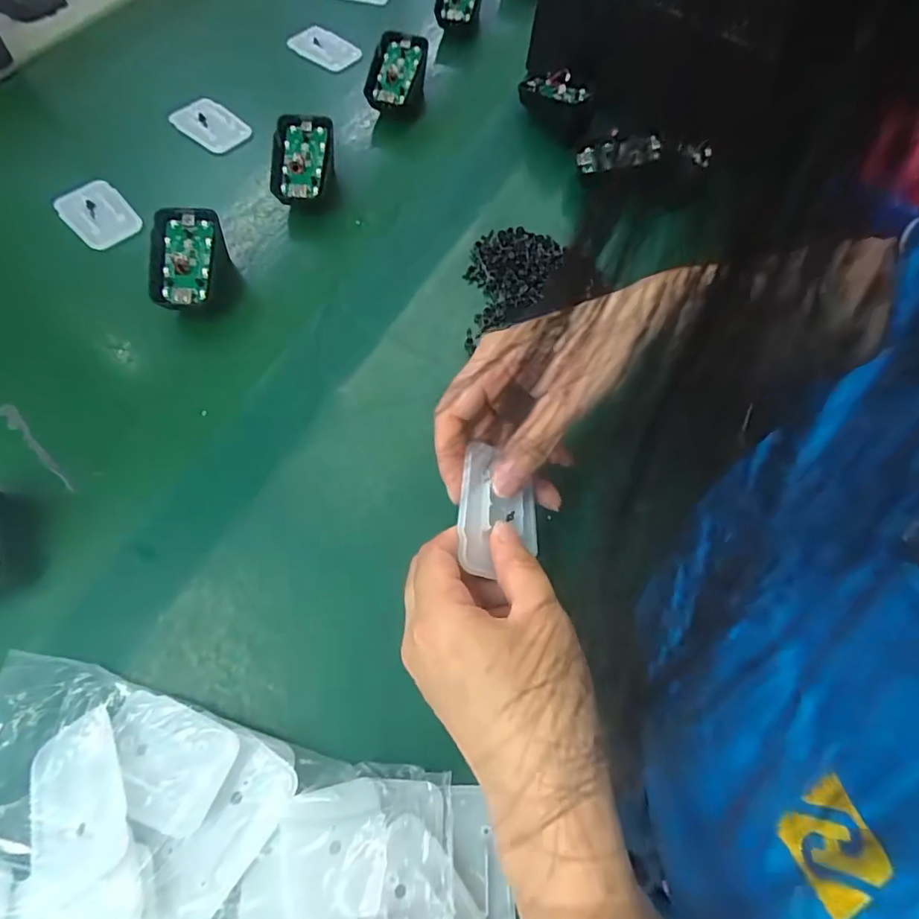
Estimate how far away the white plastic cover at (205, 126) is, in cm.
44.1
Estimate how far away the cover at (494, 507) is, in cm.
24.5
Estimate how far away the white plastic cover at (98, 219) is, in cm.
39.3
